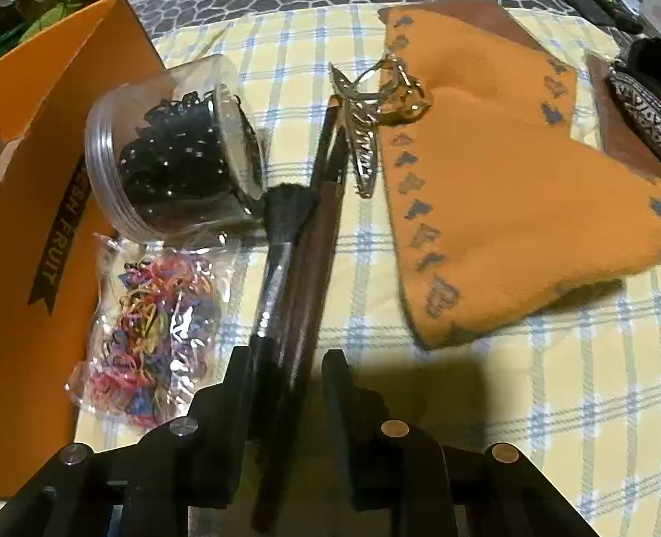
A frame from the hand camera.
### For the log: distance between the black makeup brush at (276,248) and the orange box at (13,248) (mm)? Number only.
118

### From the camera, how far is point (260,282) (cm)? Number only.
17.1

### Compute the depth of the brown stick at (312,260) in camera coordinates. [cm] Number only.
16.6

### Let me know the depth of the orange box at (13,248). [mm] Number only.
107

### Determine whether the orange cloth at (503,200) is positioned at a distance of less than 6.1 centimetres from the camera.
no

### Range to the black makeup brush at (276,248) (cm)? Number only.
16.8

